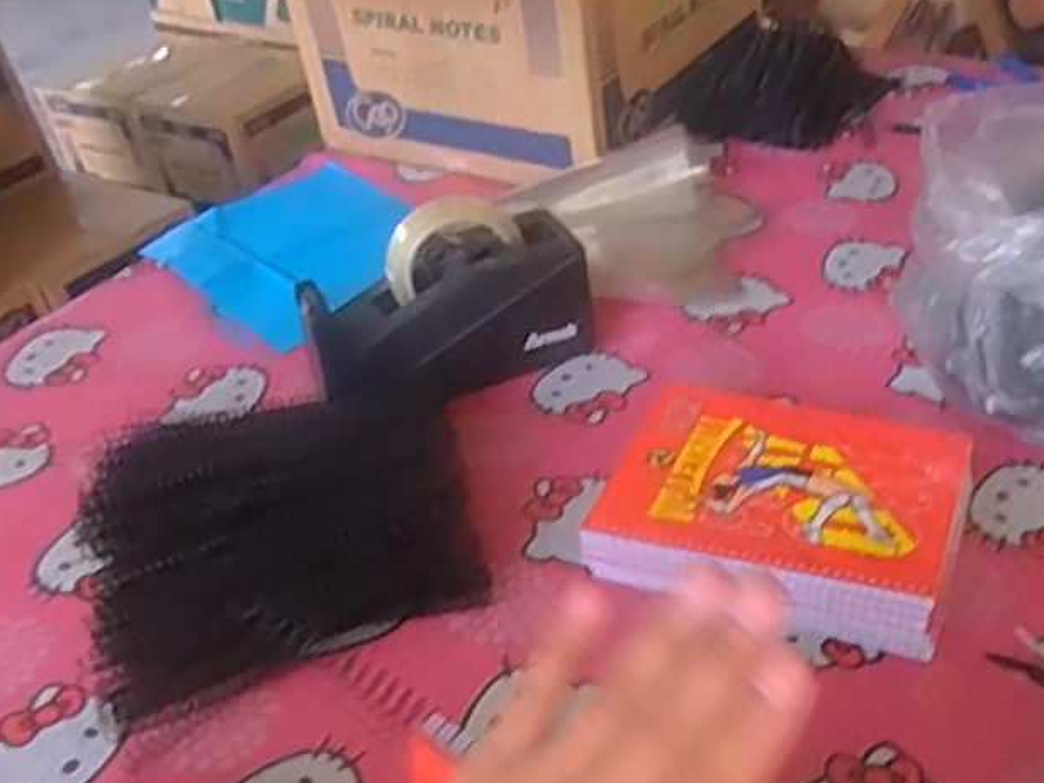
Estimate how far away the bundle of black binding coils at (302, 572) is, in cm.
62.2
